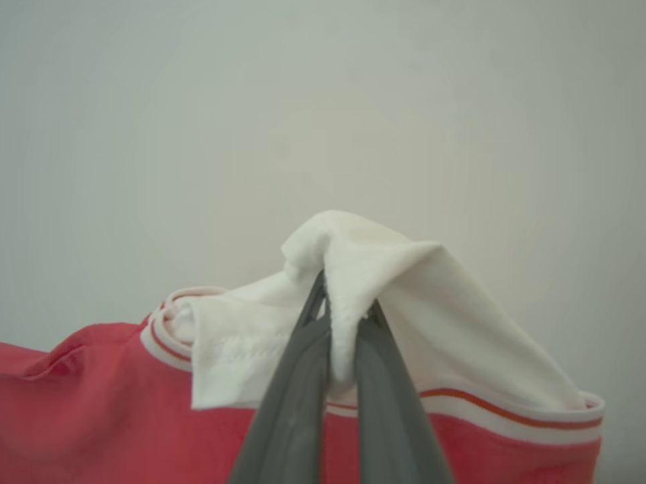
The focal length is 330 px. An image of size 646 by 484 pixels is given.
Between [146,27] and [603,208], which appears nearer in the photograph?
[603,208]

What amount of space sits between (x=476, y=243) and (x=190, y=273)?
405 mm

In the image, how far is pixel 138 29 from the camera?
1.554 ft

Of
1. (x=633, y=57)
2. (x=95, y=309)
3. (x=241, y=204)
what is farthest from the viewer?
(x=95, y=309)

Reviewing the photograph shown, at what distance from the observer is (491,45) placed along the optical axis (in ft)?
1.109

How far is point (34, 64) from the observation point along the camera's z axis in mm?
532

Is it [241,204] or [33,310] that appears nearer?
[241,204]

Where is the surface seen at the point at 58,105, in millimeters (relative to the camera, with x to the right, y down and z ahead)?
(-395, -204, 534)

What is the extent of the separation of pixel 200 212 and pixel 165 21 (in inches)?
9.71

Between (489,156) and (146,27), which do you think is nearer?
(489,156)

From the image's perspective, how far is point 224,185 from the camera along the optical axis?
1.537 ft

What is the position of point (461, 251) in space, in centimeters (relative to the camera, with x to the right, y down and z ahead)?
(16.3, 1.1, 37.7)

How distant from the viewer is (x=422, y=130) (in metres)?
0.373

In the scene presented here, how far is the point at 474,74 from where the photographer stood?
0.348 m

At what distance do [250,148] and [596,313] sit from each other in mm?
458

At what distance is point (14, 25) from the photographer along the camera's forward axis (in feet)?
1.733

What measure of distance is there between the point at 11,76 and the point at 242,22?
403 millimetres

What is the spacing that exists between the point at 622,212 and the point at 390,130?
0.863ft

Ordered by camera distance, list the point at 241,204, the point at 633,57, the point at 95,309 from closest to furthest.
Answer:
the point at 633,57, the point at 241,204, the point at 95,309

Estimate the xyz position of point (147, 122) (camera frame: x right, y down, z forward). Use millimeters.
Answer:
(-243, -164, 492)

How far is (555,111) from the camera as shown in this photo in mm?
327

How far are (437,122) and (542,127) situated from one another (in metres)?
0.109

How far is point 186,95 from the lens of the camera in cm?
46.4
